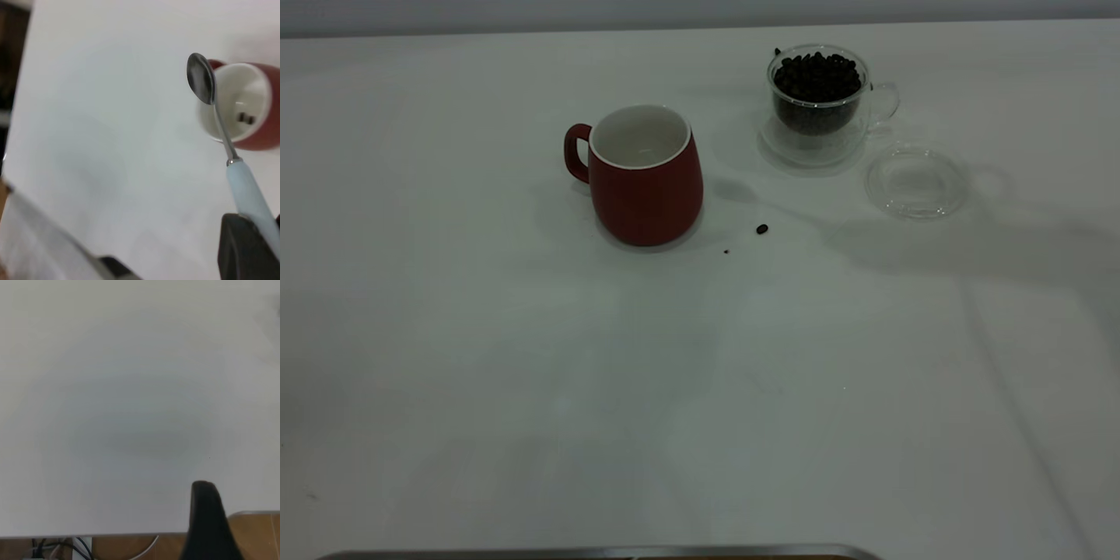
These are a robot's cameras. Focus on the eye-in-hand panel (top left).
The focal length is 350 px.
Input: What is the Euclidean distance between the blue spoon @ <245, 186> and the red cup @ <262, 111>? Tell me briefly.
Output: 21cm
Input: Guess how far the blue spoon @ <245, 186> is from the lens. Tell me briefly.
Output: The blue spoon @ <245, 186> sits about 13cm away.
Input: What's the distance from my viewpoint to the red cup @ <262, 111>? Tell me briefly.
Output: 33cm, roughly.
